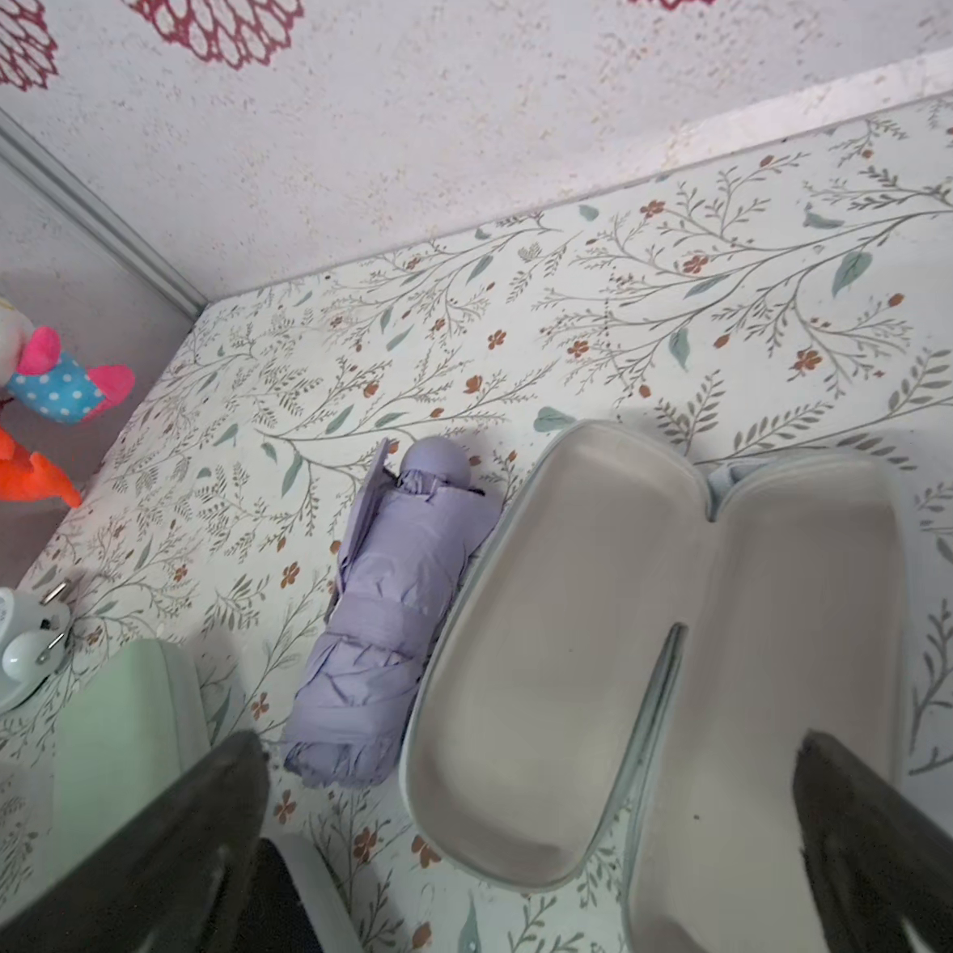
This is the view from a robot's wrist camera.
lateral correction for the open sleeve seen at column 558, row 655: Right.
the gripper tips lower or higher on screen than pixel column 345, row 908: Higher.
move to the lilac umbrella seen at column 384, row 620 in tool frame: 2.9 in to the left, 3.8 in down and 5.5 in forward.
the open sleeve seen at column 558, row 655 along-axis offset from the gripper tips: 4.5 in.
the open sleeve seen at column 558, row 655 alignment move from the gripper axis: 0.4 in to the right and 3.6 in down.
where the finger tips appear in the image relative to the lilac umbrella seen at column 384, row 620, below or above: Below.
